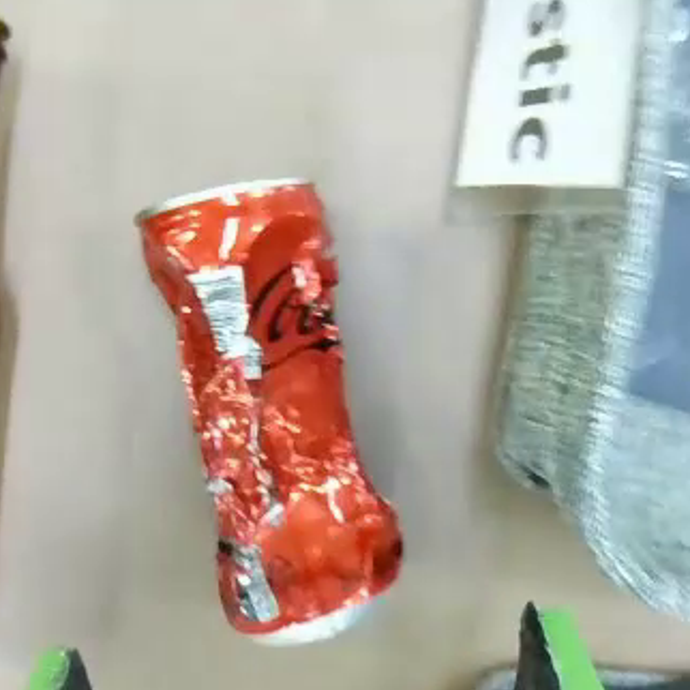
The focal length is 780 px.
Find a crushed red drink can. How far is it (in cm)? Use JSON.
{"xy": [271, 412], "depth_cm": 20.5}
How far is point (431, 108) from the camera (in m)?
0.226
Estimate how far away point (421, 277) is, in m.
0.235
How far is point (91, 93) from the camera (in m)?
0.226
